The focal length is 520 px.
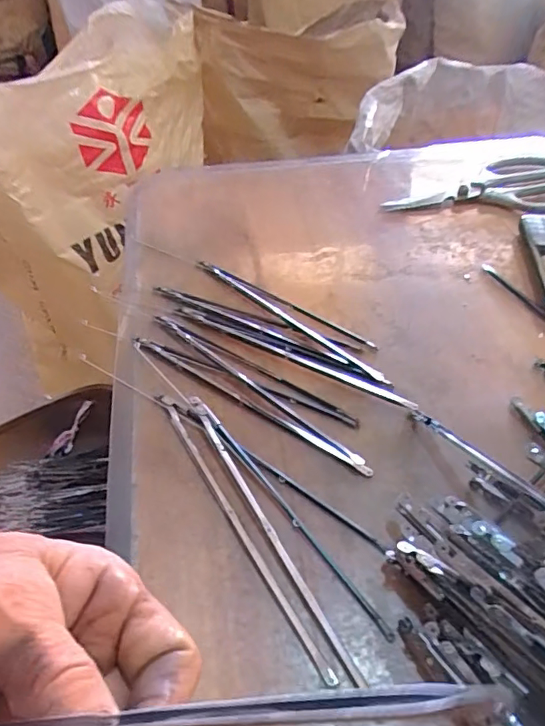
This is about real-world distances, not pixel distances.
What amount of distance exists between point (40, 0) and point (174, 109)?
5.212 ft

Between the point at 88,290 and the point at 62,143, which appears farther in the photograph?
the point at 88,290

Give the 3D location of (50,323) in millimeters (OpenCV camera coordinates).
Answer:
(-392, -70, 920)

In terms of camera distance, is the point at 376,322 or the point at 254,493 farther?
the point at 376,322

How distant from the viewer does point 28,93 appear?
24.65 inches

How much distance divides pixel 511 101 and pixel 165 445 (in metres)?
0.831

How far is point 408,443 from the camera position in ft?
1.014

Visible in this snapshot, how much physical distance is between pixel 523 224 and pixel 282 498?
33.1 centimetres

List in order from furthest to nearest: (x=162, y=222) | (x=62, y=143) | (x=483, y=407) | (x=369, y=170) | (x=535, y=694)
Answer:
(x=62, y=143) → (x=369, y=170) → (x=162, y=222) → (x=483, y=407) → (x=535, y=694)

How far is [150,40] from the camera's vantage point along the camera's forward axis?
2.467ft

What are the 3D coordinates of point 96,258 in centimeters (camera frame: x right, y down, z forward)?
(-25.6, -15.2, 75.7)

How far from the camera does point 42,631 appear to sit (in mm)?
153

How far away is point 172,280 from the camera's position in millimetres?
421

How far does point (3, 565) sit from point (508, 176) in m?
0.531

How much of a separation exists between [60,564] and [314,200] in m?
0.410

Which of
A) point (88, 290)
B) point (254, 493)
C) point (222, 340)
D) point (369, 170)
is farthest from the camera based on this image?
point (88, 290)

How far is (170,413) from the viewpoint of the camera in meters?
0.322

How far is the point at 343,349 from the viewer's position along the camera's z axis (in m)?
0.358

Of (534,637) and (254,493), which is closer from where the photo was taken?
(534,637)

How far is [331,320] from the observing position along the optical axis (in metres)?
0.380

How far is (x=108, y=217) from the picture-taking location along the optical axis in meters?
0.750

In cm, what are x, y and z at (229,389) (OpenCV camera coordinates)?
(-2.8, 1.7, 33.6)

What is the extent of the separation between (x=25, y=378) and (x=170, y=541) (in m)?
1.013
